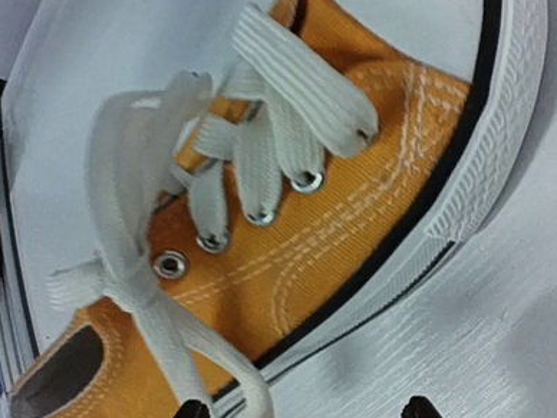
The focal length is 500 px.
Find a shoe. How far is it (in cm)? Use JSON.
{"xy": [274, 204], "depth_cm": 12.1}
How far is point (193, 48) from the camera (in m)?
0.24
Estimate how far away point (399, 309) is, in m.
0.14
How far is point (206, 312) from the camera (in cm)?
13.7
